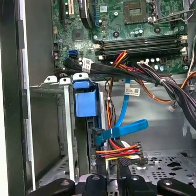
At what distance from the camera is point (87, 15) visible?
0.283 metres

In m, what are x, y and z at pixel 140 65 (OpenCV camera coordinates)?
(0.067, -0.052, 0.291)

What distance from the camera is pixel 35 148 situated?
24.0 centimetres

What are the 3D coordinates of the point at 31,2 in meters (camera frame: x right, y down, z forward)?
(-0.094, -0.134, 0.258)

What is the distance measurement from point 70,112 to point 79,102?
0.053 ft

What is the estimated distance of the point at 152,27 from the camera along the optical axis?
0.332 meters

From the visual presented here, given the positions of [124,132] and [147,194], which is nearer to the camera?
[147,194]

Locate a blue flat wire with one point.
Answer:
(121,129)

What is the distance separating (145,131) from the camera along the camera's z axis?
34.7 cm

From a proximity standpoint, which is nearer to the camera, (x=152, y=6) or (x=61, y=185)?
(x=61, y=185)

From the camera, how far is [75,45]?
0.347 m

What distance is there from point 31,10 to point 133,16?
18.0 centimetres

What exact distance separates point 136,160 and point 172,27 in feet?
0.810

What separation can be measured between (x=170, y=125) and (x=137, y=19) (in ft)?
0.672

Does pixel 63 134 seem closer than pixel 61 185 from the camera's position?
No

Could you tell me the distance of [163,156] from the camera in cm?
33.3

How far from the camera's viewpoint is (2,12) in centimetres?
19.6

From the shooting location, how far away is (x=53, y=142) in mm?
316
